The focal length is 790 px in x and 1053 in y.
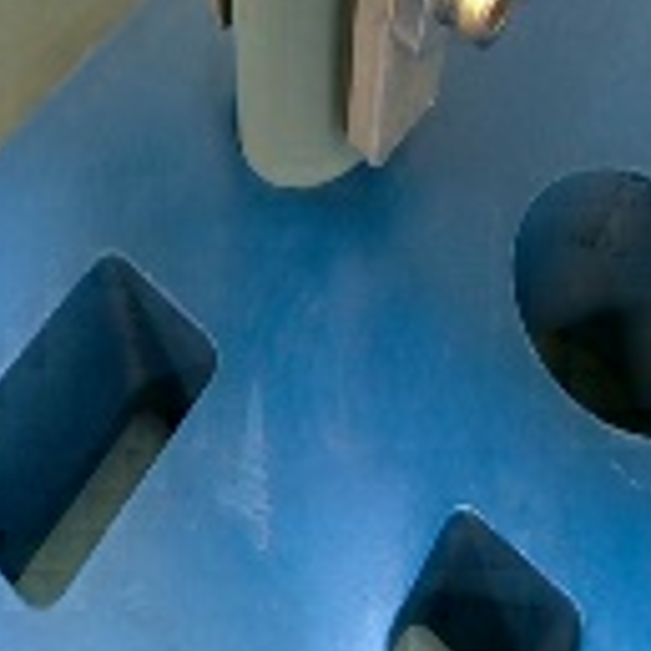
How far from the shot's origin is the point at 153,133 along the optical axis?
156mm

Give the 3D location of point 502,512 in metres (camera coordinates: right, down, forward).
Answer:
(0.028, 0.022, 0.129)

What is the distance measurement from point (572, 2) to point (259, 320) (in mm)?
93

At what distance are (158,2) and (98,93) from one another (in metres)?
0.023

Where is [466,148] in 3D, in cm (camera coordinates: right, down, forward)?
(2.8, -2.7, 15.8)

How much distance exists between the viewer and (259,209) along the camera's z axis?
150 mm

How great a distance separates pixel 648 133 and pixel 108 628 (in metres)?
0.124

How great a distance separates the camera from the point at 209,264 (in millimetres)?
144

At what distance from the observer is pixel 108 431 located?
6.88 inches

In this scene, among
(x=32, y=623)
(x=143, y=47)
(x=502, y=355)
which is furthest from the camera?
(x=143, y=47)

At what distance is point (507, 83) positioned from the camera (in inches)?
6.50

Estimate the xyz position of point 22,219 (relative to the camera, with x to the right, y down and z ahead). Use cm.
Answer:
(-5.8, -1.5, 14.6)

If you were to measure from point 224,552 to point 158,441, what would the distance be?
0.062 meters

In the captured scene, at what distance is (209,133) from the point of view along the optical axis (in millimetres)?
156

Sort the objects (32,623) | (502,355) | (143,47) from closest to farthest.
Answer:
(32,623) → (502,355) → (143,47)

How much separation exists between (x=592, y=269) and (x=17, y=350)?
0.397ft

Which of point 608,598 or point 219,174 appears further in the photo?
point 219,174

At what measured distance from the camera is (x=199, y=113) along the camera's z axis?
0.520ft

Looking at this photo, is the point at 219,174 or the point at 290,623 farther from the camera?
the point at 219,174

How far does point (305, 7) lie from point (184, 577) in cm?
6.9

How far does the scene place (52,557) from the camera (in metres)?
0.170

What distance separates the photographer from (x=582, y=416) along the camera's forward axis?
0.137 meters

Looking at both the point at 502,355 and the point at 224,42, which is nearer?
the point at 502,355
